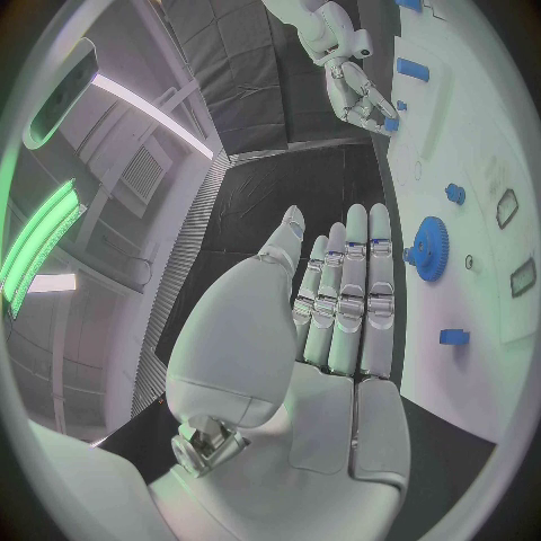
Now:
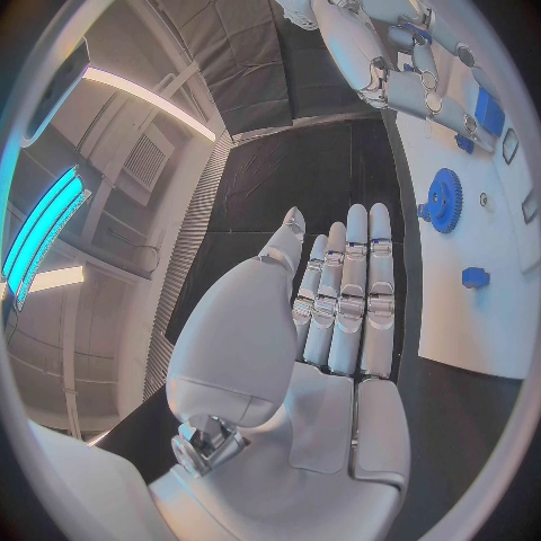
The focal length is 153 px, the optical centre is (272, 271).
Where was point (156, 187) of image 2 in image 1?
[152, 200]
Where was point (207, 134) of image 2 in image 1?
[205, 152]
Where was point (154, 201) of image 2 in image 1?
[150, 214]
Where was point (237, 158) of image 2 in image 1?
[233, 178]
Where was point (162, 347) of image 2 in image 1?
[152, 363]
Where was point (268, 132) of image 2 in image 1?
[264, 154]
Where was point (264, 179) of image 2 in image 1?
[258, 202]
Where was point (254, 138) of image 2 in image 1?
[250, 159]
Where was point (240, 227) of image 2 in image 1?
[233, 248]
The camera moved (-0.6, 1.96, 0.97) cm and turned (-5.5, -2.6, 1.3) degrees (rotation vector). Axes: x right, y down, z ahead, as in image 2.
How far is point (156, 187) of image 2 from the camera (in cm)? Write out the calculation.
Same point in image 1: (152, 200)
Lens distortion: too large to triangulate
Depth ≈ 168.4 cm
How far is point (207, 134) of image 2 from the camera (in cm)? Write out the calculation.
Same point in image 1: (205, 152)
Lens distortion: too large to triangulate
Depth ≈ 148.1 cm
